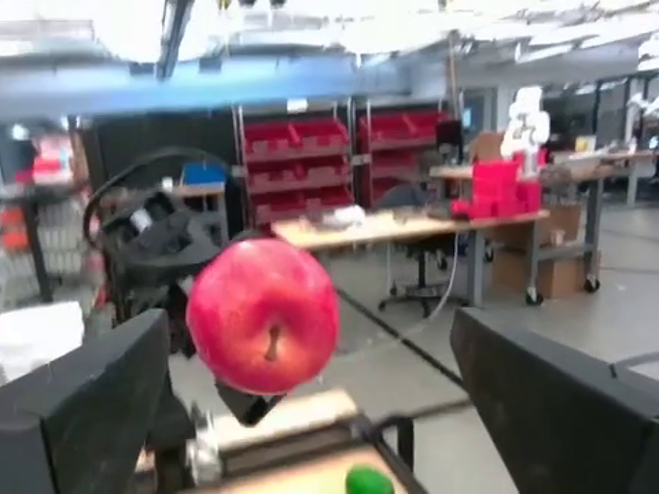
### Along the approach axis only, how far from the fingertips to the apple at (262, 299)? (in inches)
3.6

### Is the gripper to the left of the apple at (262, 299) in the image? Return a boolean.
False

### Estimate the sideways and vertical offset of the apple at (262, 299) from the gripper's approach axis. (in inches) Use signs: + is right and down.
-0.5, 1.6

